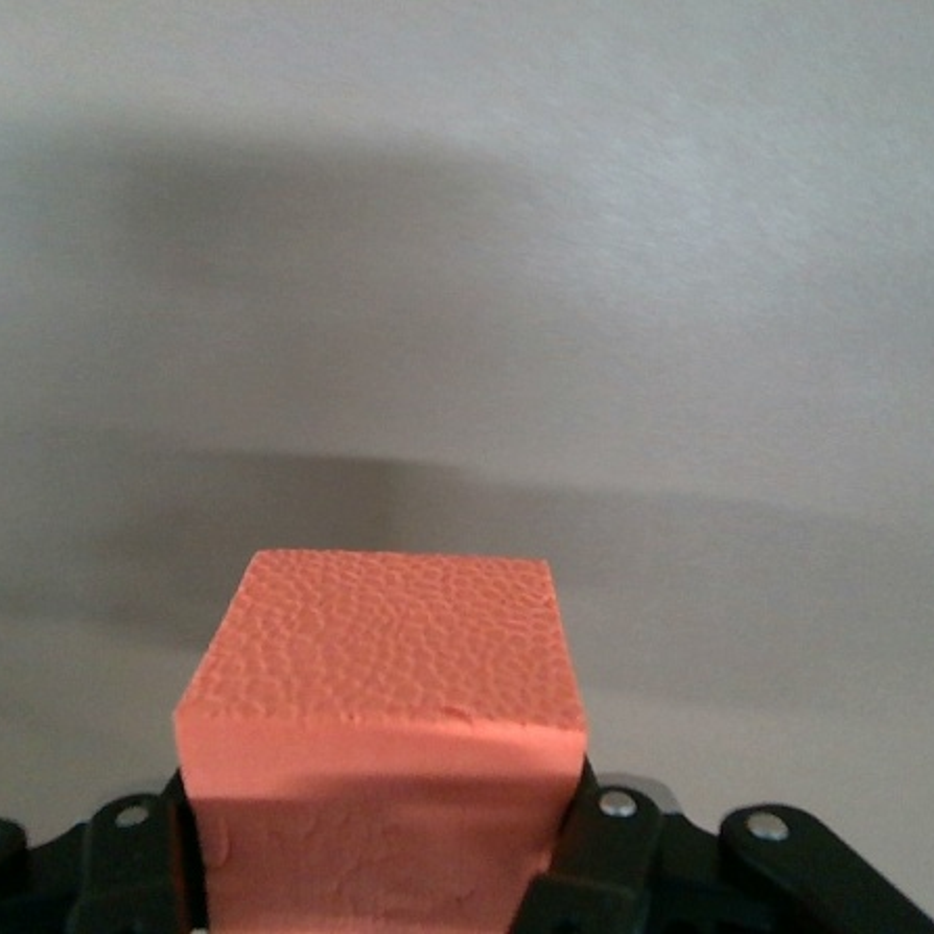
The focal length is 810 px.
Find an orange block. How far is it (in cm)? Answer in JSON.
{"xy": [381, 726], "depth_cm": 11.3}
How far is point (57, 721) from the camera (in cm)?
26.2
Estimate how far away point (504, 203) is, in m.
0.214
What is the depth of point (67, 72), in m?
0.206
